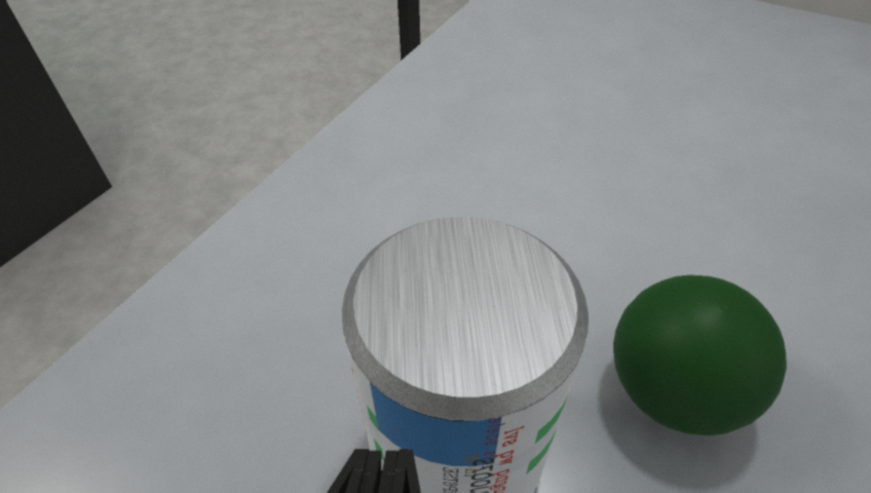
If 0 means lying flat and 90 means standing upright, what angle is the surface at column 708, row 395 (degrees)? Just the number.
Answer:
63
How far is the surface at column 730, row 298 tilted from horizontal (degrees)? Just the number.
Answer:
12
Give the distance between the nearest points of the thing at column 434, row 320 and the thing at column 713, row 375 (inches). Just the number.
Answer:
1.3
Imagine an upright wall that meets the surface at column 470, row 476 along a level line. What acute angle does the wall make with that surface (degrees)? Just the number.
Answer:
0
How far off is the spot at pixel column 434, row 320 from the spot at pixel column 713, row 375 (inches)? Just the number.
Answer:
4.6
